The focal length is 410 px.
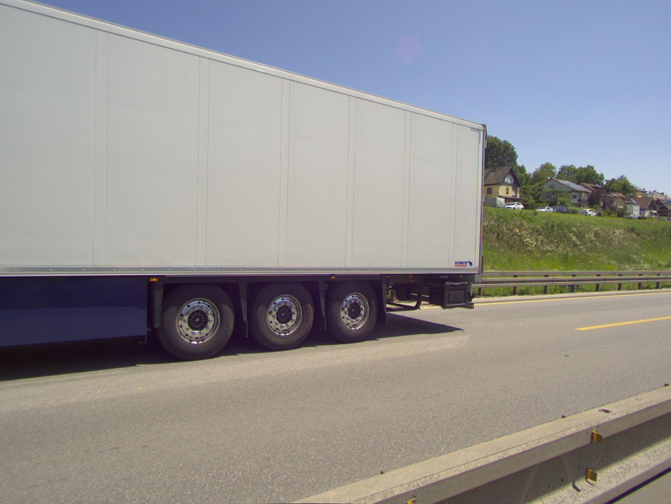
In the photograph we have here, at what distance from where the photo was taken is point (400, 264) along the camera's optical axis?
7.33 meters

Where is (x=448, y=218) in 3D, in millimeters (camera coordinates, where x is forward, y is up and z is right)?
(7991, 608, 2142)

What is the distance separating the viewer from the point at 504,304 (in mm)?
12291

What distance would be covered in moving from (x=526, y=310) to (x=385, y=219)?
243 inches

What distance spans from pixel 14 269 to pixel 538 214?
53.2 meters

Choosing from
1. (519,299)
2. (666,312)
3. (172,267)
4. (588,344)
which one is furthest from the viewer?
(519,299)

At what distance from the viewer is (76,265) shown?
4.56m

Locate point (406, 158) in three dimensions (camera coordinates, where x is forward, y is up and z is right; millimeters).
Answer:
(7330, 1563, 1231)

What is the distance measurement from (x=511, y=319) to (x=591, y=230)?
51.2 metres

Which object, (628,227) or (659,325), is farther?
(628,227)

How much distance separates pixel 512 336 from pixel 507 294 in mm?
7390

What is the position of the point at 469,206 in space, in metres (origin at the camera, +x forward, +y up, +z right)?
(8.31, 0.86, 2.64)

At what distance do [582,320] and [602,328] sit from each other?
0.82 metres

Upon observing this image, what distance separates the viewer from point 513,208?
5208 cm

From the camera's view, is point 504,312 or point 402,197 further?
point 504,312

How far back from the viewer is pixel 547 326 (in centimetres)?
879

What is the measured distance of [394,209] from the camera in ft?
23.7

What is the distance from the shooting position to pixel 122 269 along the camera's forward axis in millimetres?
4853

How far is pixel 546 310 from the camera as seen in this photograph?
448 inches

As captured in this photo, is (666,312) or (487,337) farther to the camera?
(666,312)

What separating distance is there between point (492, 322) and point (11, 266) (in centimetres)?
853

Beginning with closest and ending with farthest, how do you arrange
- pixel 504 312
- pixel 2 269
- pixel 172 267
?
pixel 2 269, pixel 172 267, pixel 504 312

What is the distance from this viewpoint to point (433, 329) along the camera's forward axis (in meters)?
7.88
